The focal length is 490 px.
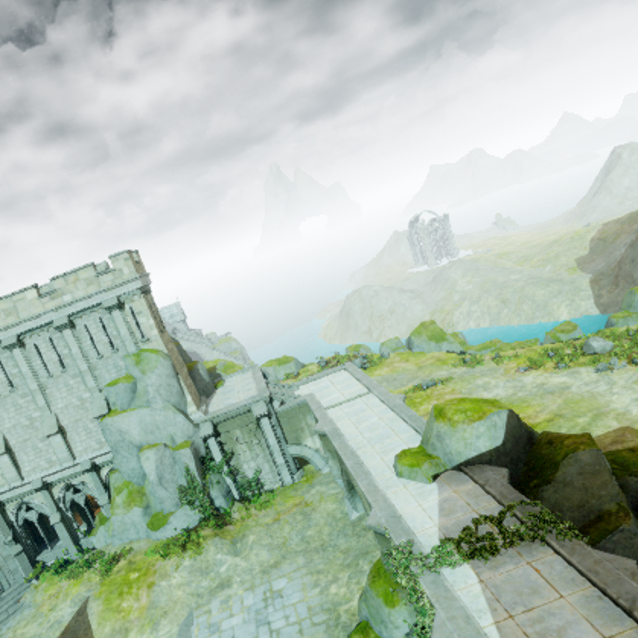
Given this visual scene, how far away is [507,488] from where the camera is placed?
1605 centimetres

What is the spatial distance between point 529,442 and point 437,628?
9345 mm

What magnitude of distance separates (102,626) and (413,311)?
67.4 meters

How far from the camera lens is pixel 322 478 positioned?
2985 centimetres

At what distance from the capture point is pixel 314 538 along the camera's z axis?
2450 centimetres

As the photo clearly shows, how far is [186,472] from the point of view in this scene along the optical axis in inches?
1057

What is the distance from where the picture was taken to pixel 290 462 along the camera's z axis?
1194 inches

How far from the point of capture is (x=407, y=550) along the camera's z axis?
1424cm

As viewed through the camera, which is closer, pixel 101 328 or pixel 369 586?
pixel 369 586

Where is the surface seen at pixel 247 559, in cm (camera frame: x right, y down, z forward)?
(-374, 1244, 2387)

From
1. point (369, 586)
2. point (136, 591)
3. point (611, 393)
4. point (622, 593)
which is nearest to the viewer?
point (622, 593)

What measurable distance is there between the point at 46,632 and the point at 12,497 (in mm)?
8652

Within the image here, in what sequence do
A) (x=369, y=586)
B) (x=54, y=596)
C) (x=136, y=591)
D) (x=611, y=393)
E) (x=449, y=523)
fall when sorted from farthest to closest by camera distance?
(x=611, y=393) → (x=54, y=596) → (x=136, y=591) → (x=369, y=586) → (x=449, y=523)

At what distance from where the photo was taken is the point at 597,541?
1607 cm

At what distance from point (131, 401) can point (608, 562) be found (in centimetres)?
2356

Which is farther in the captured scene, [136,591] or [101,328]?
[101,328]

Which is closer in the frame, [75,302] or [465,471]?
[465,471]

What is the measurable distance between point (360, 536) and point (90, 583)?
50.2 ft

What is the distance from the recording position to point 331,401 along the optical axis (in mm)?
29078

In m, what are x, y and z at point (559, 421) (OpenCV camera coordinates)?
(13.02, 5.81, 28.52)

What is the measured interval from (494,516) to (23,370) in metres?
25.7

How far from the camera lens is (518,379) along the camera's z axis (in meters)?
35.2

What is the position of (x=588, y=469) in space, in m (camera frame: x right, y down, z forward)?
(8.72, 5.07, 17.02)
